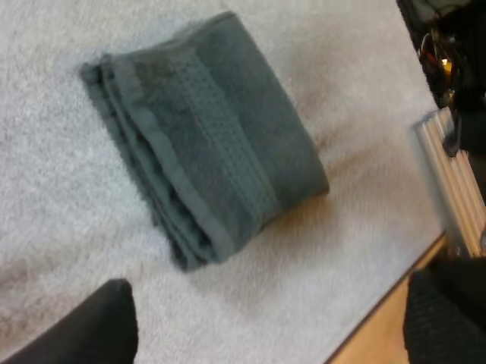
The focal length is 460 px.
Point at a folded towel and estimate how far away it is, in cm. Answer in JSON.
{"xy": [206, 152], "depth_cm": 30.0}
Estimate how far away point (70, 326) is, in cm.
7.4
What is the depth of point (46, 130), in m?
0.258
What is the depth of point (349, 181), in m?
0.423
